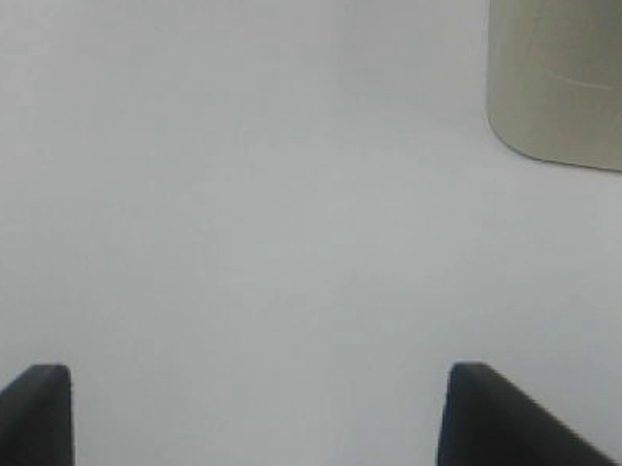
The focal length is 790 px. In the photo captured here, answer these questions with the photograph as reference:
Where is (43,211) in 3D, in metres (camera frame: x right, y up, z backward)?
(-0.132, 0.010, -0.382)

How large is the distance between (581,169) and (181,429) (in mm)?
245

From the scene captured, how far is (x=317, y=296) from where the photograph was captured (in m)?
0.37

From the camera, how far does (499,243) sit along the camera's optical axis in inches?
15.54

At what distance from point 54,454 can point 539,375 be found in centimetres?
28.8

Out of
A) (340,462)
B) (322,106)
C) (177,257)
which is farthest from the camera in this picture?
(322,106)

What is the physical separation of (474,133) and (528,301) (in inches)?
4.00

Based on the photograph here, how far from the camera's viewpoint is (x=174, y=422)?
1.090 ft

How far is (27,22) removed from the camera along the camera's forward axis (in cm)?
44.8

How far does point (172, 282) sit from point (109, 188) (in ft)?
0.21

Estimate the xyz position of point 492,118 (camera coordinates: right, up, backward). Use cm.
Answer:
(9.7, 6.2, -43.3)

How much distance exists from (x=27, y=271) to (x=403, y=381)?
181mm

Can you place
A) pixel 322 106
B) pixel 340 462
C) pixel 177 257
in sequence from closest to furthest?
pixel 340 462 < pixel 177 257 < pixel 322 106

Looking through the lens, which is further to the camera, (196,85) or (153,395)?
(196,85)

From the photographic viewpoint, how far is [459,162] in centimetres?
41.9

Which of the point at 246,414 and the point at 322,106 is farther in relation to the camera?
the point at 322,106

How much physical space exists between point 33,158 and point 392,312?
0.20 metres

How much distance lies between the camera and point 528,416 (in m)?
0.10

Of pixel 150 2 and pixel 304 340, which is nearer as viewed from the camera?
pixel 304 340

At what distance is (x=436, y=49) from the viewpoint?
0.46m

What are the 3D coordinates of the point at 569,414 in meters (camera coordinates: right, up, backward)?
(0.110, -0.078, -0.350)

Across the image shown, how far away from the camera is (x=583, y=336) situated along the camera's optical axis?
0.37 meters

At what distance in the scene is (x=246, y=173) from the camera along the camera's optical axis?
0.40m
